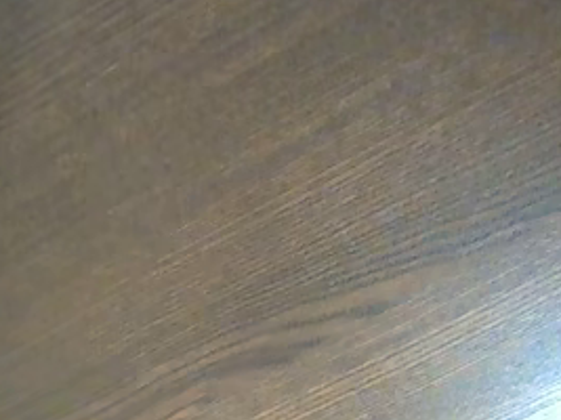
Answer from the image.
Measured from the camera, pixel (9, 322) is 33.6cm away.
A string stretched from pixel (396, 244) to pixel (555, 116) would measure 9.5cm.
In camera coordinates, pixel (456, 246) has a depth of 33.2cm.
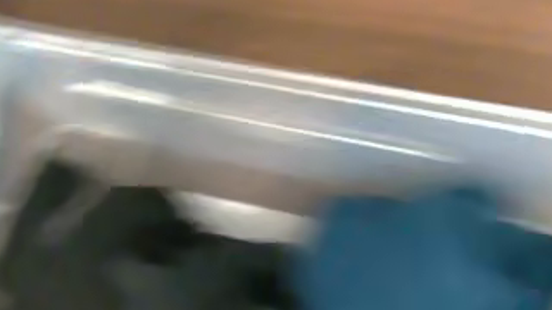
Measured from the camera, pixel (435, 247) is 25.1cm away.
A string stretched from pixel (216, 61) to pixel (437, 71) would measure 14.7cm.
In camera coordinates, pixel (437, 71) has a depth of 35.9cm.
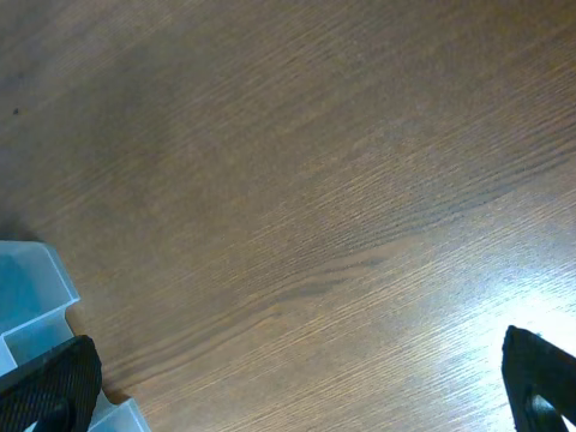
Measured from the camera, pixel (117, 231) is 35.3cm away.
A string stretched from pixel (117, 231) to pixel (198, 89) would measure 14.8cm.
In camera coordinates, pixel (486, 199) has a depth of 31.8cm.
